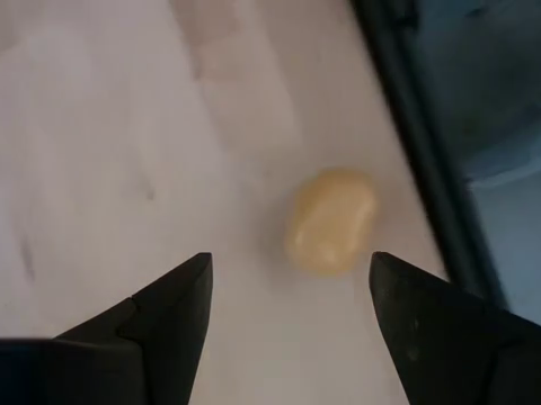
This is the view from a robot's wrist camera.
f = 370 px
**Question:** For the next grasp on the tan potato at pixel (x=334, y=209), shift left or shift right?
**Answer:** Right

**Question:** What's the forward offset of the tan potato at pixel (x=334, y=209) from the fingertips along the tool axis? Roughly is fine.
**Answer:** 51 mm

